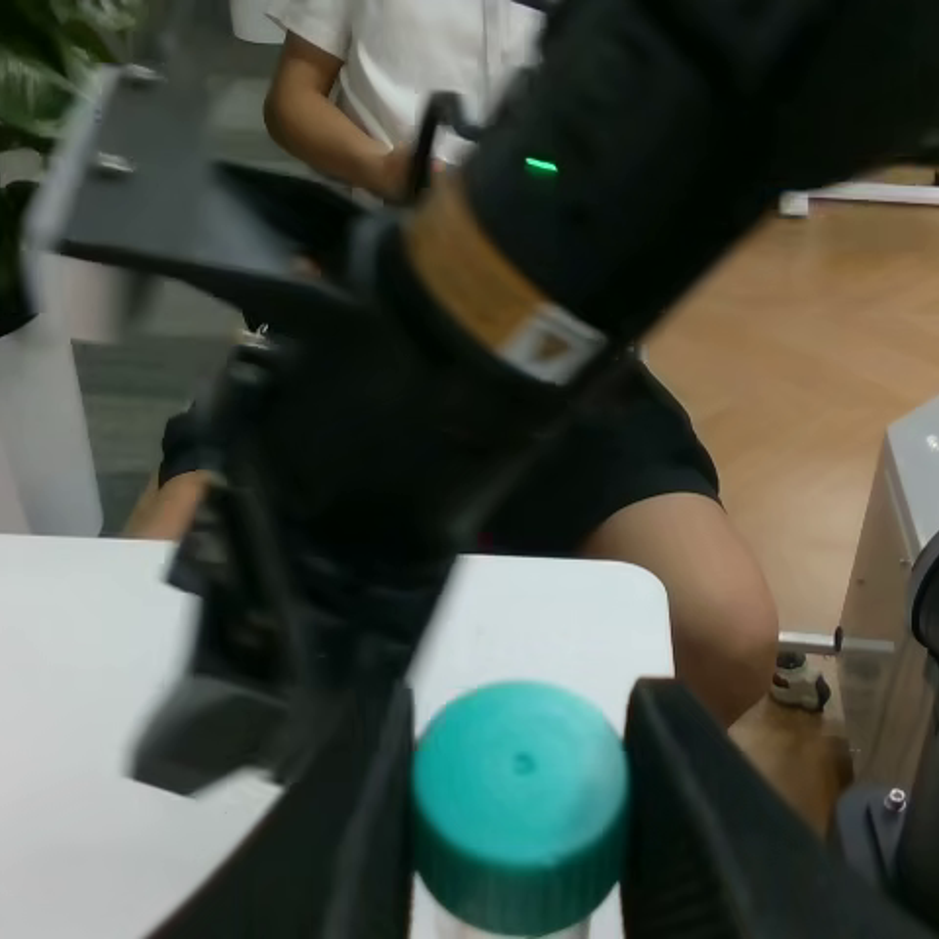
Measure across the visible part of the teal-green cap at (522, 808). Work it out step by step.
Physical span ≈ 1.9 cm
Endpoints: (415, 808), (625, 808)
Span in the image = 625 − 415 = 210 px
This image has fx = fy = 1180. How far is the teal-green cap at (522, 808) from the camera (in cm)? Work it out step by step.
Depth = focal length × physical span ÷ span in the image = 1180 × 1.9 ÷ 210 = 10.7 cm
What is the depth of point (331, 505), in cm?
27.2
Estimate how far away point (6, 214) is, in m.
1.569
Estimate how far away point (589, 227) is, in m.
0.227
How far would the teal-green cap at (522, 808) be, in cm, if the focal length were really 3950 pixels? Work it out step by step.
Depth = focal length × physical span ÷ span in the image = 3950 × 1.9 ÷ 210 = 35.7 cm
